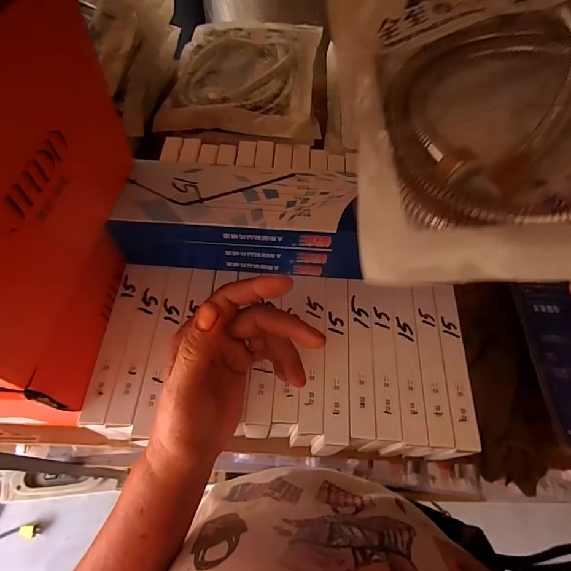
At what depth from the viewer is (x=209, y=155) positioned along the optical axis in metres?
0.434

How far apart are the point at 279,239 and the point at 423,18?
7.23 inches

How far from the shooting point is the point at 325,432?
0.947ft

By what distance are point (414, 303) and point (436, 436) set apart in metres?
0.119

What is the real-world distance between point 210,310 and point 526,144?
0.619ft

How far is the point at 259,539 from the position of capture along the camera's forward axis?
252 mm

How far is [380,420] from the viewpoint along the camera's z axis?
0.296 m

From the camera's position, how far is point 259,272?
35.5 cm

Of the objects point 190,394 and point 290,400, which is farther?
point 290,400

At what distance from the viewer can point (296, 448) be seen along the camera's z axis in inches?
13.43

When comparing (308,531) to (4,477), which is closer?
(308,531)

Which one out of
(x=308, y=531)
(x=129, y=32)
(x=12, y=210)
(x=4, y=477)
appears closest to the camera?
(x=12, y=210)

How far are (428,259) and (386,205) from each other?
0.036 meters

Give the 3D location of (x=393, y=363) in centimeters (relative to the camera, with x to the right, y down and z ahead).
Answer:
(9.4, 6.7, 32.2)

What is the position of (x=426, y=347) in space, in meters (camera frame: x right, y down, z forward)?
(0.126, 0.056, 0.332)

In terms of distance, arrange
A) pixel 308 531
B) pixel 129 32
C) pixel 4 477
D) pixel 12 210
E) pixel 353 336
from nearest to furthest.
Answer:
pixel 12 210
pixel 308 531
pixel 353 336
pixel 129 32
pixel 4 477

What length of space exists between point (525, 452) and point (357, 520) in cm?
17.9

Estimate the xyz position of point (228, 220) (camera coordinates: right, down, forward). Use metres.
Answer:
(-0.046, -0.052, 0.299)

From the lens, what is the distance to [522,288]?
15.61 inches

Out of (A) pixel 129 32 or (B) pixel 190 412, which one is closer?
(B) pixel 190 412

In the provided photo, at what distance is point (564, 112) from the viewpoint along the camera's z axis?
198 millimetres

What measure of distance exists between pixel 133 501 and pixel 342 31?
36.1 cm

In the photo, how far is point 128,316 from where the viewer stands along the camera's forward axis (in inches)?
12.77
